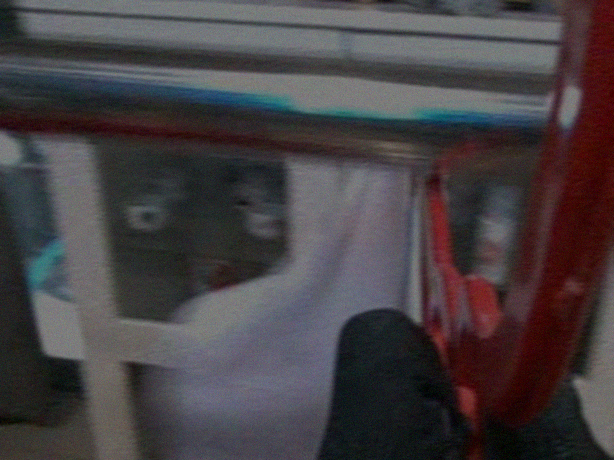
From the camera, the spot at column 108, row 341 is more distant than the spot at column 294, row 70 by 77.9 cm.
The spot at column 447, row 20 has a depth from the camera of 66.7 cm.
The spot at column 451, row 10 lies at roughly 69.8 cm from the camera.
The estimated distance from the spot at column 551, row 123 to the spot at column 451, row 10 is 67.8 cm.
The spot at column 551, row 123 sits 6.5 cm from the camera.
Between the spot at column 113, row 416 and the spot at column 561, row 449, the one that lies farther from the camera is the spot at column 113, row 416.
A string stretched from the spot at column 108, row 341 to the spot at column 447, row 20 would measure 56.3 cm.
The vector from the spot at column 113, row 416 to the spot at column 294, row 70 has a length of 90.3 cm.
